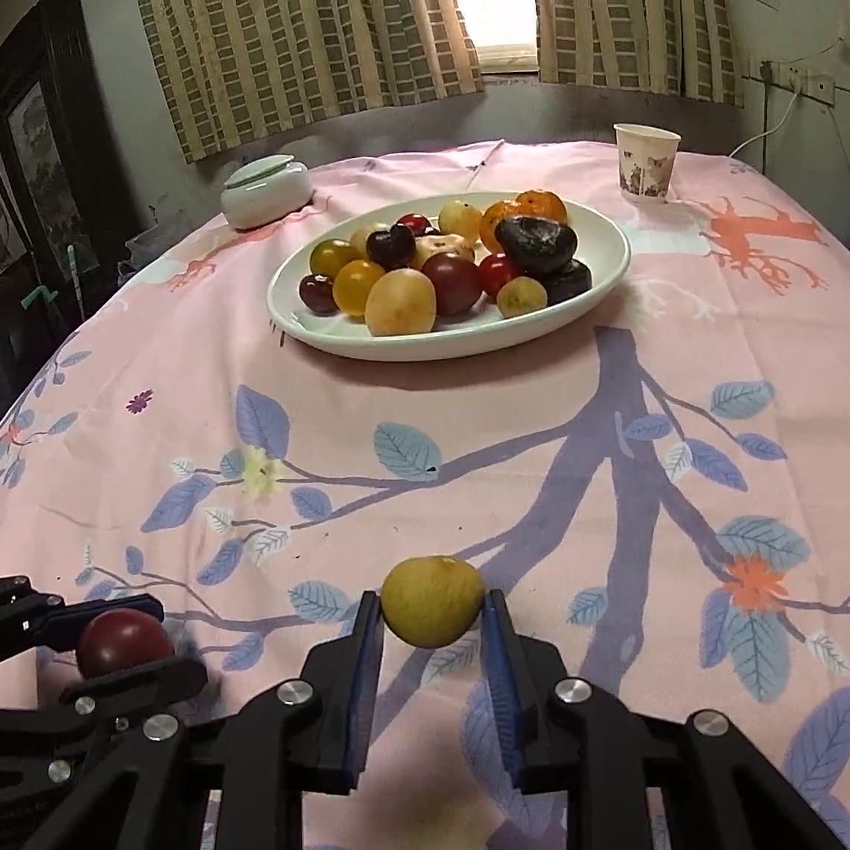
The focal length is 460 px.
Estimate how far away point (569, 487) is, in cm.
18.8
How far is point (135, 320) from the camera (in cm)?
41.6
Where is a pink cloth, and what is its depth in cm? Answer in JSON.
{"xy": [730, 488], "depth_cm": 16.9}
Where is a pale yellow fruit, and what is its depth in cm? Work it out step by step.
Position in the image: (431, 599)
Opposite edges: (415, 646), (445, 556)
Size in the image = √((445 − 415)² + (646 − 556)²) = 95 px
True size ≈ 2.6 cm
Distance = focal length × true size / size in the image = 460 × 2.6 / 95 = 12.6 cm
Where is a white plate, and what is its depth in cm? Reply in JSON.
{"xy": [477, 332], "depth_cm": 21.1}
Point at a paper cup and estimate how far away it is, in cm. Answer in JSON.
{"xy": [647, 150], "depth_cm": 33.2}
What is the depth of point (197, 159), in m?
1.016
